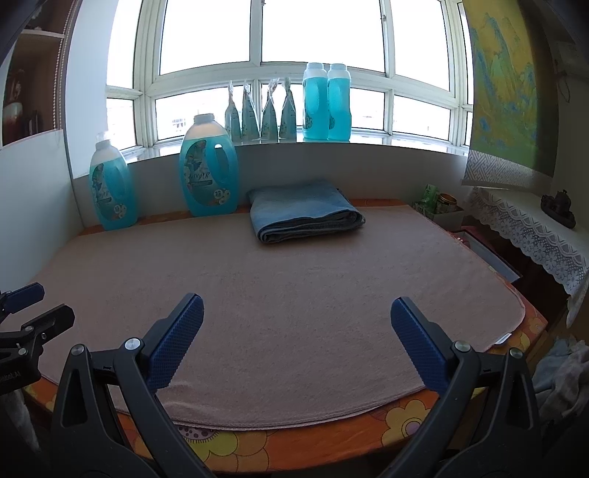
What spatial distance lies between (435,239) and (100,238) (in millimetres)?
955

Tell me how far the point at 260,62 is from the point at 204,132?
948 mm

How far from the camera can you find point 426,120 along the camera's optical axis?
1.37 meters

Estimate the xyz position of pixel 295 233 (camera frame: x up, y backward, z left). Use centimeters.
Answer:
(0.2, -47.4, 0.0)

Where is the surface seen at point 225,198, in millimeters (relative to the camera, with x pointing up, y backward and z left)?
(99, -605, 191)

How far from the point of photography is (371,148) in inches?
26.10

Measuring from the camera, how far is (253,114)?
0.70 metres

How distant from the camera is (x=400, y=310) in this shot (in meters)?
0.10

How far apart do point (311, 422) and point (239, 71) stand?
145.2 centimetres

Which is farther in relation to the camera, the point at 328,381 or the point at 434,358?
the point at 328,381

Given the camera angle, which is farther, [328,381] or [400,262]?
[400,262]

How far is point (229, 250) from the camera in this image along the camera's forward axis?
1.505 feet

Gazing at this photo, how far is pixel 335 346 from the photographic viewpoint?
0.26m

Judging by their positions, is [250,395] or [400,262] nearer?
[250,395]

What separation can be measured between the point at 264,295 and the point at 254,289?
0.02 m

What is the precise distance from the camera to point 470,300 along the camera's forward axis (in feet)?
1.01

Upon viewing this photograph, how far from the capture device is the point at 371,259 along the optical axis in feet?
1.42
